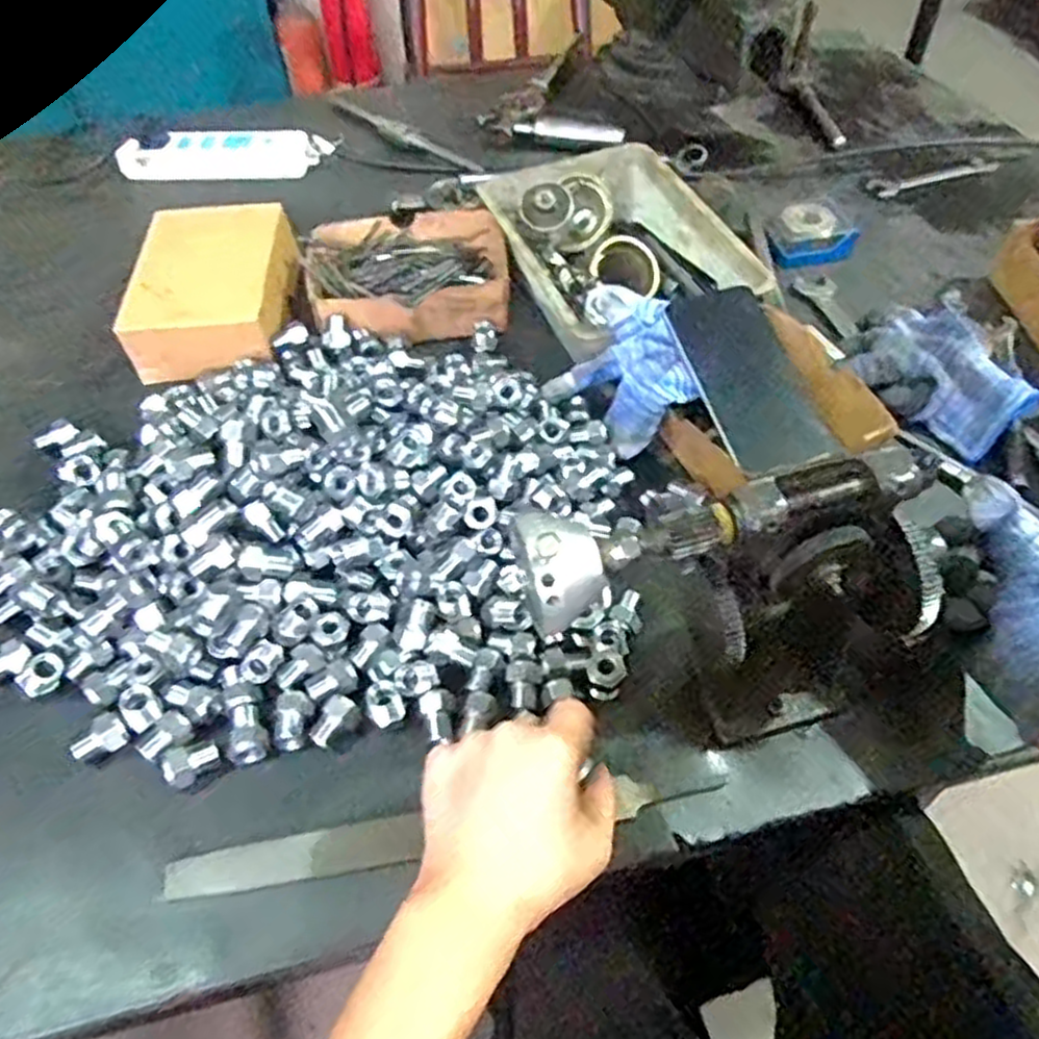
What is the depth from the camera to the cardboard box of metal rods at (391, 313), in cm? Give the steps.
Edge pixels: (305, 287), (509, 270)
Real size across the line of sight ≈ 18.3 cm
Size in the image = √((509 - 305)² + (287 - 270)²) = 205 px
Focal length ≈ 790 px
Distance from the camera = focal length × real size / size in the image = 790 × 18.3 / 205 = 70.5 cm
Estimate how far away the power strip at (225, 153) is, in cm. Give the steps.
Edge pixels: (114, 157), (332, 154)
Real size across the line of sight ≈ 24.1 cm
Size in the image = √((332 - 114)² + (157 - 154)²) = 218 px
Distance from the camera = focal length × real size / size in the image = 790 × 24.1 / 218 = 87.3 cm
